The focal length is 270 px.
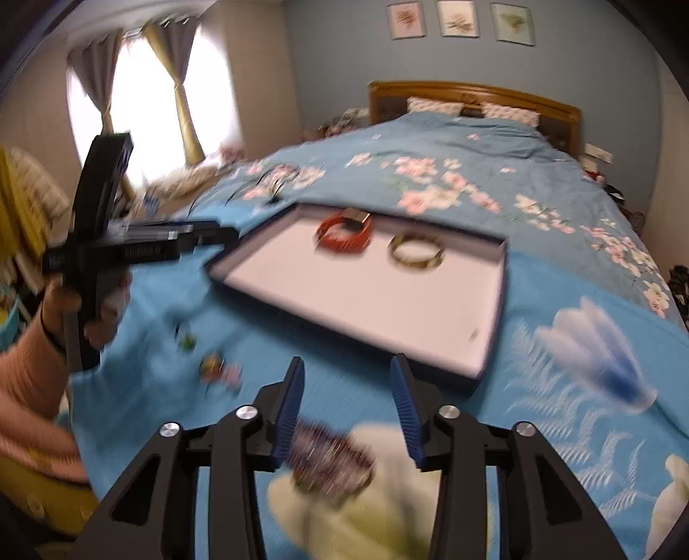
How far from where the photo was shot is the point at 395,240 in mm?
302

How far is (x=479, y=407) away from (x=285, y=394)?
0.453 feet

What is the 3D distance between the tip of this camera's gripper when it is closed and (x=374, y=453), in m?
0.06

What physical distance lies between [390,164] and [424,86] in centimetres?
169.8

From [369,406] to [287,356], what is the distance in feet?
0.26

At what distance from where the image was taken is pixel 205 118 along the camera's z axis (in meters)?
1.86

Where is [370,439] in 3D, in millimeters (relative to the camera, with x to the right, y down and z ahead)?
(16, 90, 152)

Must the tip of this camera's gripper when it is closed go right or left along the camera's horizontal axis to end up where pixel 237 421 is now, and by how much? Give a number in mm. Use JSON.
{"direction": "left", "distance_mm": 35}

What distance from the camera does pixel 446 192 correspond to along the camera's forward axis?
55.3cm

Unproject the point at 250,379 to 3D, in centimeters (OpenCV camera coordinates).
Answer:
(-7.6, 6.5, 19.5)

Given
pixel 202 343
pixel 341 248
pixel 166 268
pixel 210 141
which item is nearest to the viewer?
pixel 202 343

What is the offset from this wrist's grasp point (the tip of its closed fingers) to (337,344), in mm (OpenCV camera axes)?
(-8, -1, 73)

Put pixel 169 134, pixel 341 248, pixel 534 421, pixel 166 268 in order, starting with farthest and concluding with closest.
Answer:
pixel 169 134, pixel 166 268, pixel 341 248, pixel 534 421

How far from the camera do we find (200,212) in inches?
20.19

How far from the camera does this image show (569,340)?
0.17m

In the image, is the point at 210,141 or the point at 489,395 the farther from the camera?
the point at 210,141

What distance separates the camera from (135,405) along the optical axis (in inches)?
6.86

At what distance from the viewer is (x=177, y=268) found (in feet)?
1.12

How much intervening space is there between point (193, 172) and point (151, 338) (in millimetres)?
2261

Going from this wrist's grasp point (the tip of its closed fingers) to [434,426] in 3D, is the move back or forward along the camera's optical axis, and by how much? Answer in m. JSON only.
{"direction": "back", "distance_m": 0.054}

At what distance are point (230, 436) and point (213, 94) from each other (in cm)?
290.8

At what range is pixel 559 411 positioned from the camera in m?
0.14

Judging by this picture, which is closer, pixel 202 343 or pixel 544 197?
pixel 202 343

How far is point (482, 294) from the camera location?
234 millimetres

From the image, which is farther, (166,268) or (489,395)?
(166,268)

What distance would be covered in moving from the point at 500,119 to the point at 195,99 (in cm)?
259.6

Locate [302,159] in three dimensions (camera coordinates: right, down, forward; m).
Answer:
(-0.198, -0.641, 1.093)
